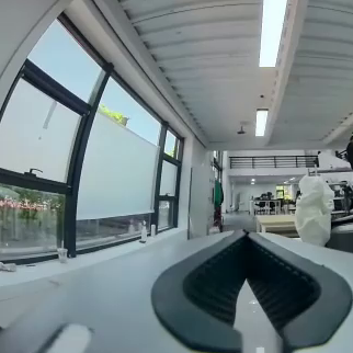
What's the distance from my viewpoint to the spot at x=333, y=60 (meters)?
Approximately 1.174 m.
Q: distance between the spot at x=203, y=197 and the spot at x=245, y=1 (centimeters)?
Approximately 360.0 cm.
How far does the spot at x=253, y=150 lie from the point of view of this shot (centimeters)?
Approximately 451.4 cm.
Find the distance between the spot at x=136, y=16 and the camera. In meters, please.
Approximately 1.482 m.
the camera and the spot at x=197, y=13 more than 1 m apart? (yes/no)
Yes.
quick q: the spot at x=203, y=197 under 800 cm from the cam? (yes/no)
Yes.
